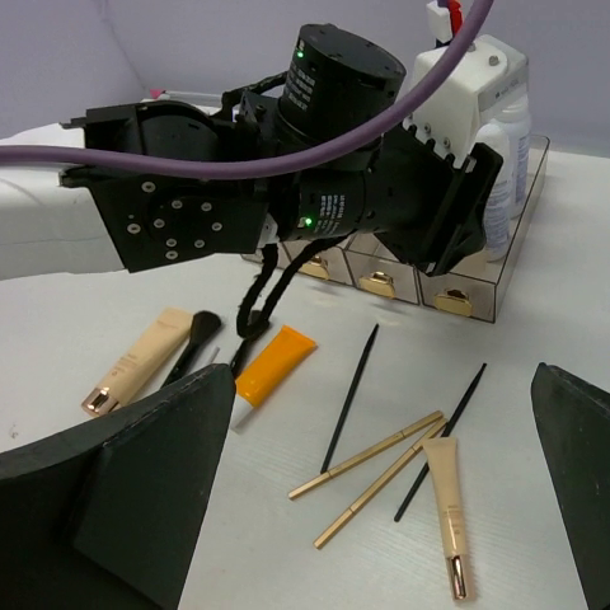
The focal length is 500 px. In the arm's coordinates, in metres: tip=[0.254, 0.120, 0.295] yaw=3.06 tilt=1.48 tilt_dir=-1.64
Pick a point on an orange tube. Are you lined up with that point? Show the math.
Orange tube: at (289, 348)
Going straight down, the gripper lands at: (445, 548)
Offset right in the image ≈ -0.146 m
Offset up in the image ≈ 0.192 m
Image right, in the arm's axes = (cos(yaw), sin(yaw)) = (cos(3.06), sin(3.06)) = (-0.997, 0.082)
Image up, in the arm's axes = (-sin(yaw), cos(yaw)) = (-0.082, -0.997)
Move = offset right × image right + offset up × image up = -0.146 × (-0.997, 0.082) + 0.192 × (-0.082, -0.997) = (0.130, -0.203) m
Target = tip + move = (0.254, 0.120) + (0.130, -0.203) = (0.384, -0.083) m
Length of the move = √(0.130² + (-0.203)²) = 0.241 m
Lined up (within 0.02 m)? 0.241 ≥ 0.02, so no
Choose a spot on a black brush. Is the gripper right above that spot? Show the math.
Black brush: at (207, 323)
Going straight down, the gripper lands at: (445, 548)
Offset right in the image ≈ -0.243 m
Offset up in the image ≈ 0.232 m
Image right, in the arm's axes = (cos(yaw), sin(yaw)) = (cos(3.06), sin(3.06)) = (-0.997, 0.082)
Image up, in the arm's axes = (-sin(yaw), cos(yaw)) = (-0.082, -0.997)
Move = offset right × image right + offset up × image up = -0.243 × (-0.997, 0.082) + 0.232 × (-0.082, -0.997) = (0.223, -0.251) m
Target = tip + move = (0.254, 0.120) + (0.223, -0.251) = (0.477, -0.131) m
Length of the move = √(0.223² + (-0.251)²) = 0.336 m
Lined up (within 0.02 m)? 0.336 ≥ 0.02, so no
